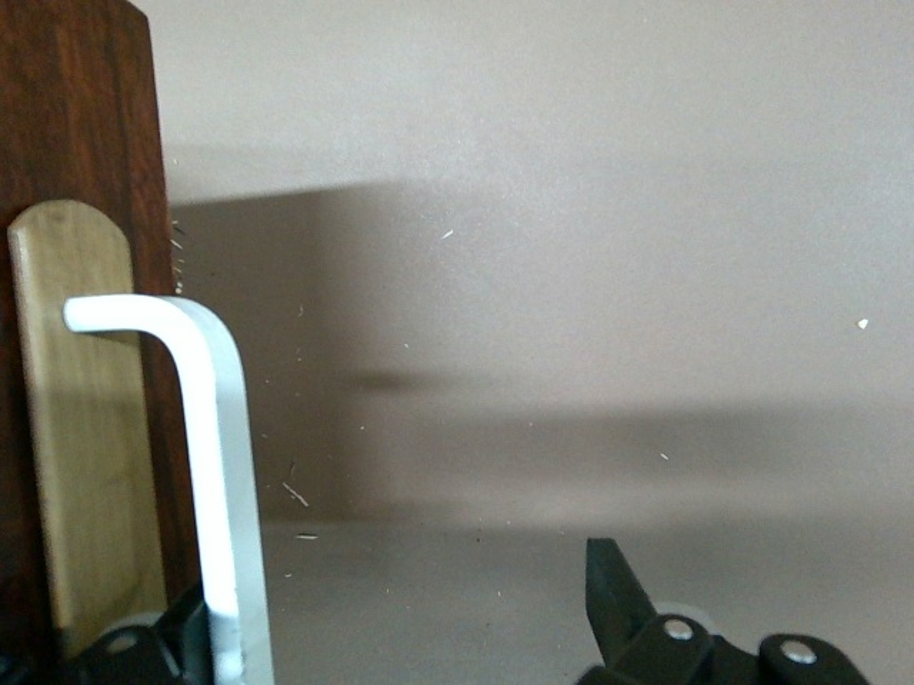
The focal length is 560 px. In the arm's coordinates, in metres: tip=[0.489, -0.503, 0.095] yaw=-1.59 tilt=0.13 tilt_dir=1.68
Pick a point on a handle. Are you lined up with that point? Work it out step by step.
Handle: pixel (217, 471)
Spot straight below the gripper: (468, 454)
Offset right in the image ≈ -0.030 m
Offset up in the image ≈ 0.044 m (as if seen from straight overhead; perspective puts the point's pixel below the landing spot)
Image right, in the arm's axes = (cos(yaw), sin(yaw)) = (cos(-1.59), sin(-1.59)) = (-0.019, -1.000)
Image up, in the arm's axes = (-sin(yaw), cos(yaw)) = (1.000, -0.019)
Move = offset right × image right + offset up × image up = -0.030 × (-0.019, -1.000) + 0.044 × (1.000, -0.019) = (0.045, 0.029) m
Goal = tip + move = (0.489, -0.503) + (0.045, 0.029) = (0.534, -0.474) m
Distance to move = √(0.045² + 0.029²) = 0.054 m
Lined up (within 0.02 m)? 0.054 ≥ 0.02, so no
